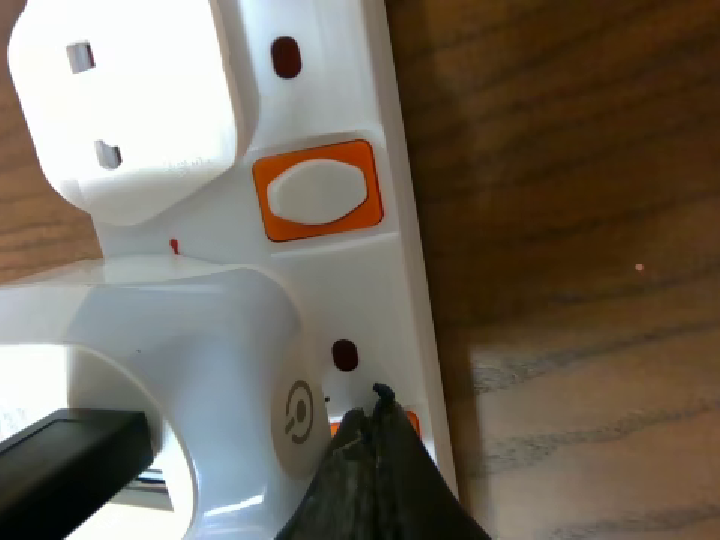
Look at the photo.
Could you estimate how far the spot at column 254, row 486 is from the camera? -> The spot at column 254, row 486 sits about 6.9 cm away.
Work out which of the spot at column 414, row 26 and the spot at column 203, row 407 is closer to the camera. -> I'd say the spot at column 203, row 407.
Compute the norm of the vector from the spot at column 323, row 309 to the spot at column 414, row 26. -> Somewhere around 5.8 cm.
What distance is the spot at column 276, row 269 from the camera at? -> The spot at column 276, row 269 sits about 9.2 cm away.
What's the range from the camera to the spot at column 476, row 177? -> About 10.0 cm from the camera.
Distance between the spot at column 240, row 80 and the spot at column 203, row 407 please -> Best guess: 5.3 cm.
